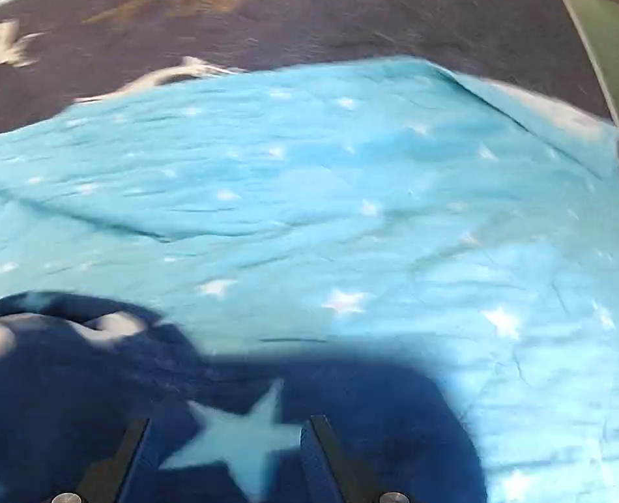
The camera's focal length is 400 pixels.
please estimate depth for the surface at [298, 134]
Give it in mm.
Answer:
504 millimeters
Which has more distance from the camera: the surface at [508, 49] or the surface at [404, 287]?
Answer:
the surface at [508, 49]
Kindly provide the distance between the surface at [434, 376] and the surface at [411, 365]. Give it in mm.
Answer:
15 millimeters
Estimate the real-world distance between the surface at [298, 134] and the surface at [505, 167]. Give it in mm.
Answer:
284 millimeters
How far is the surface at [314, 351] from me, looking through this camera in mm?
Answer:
224 millimeters
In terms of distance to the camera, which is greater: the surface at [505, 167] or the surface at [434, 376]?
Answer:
the surface at [505, 167]
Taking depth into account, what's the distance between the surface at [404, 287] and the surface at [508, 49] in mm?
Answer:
566 millimeters
